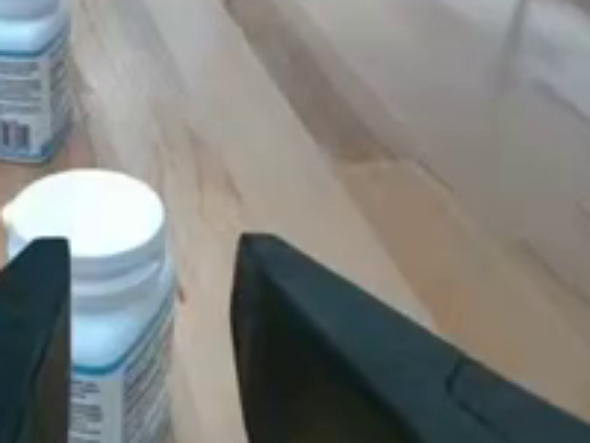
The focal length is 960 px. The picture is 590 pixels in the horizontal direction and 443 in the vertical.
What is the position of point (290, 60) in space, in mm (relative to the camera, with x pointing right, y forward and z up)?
(-3, 497, 82)

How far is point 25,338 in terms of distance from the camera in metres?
0.077

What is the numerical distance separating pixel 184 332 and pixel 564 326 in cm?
12.6

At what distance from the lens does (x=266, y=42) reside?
0.511 m

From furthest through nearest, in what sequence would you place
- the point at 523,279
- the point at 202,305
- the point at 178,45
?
the point at 178,45, the point at 523,279, the point at 202,305

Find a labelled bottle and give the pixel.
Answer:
[84, 329]

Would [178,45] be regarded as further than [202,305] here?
Yes

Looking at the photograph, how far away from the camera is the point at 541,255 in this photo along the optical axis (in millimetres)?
385

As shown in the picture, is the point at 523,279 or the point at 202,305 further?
the point at 523,279

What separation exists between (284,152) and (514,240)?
9.7 cm

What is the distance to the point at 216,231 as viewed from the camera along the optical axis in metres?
0.371

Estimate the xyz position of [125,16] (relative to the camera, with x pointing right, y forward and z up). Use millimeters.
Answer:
(-93, 525, 114)

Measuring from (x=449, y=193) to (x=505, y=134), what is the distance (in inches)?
2.36

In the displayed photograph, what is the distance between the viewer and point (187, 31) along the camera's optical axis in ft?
1.695

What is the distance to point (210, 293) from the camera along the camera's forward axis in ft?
1.122

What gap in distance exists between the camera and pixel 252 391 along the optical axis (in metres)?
0.100

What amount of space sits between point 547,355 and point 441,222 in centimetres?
7.3

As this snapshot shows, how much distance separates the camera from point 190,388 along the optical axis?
0.304 m
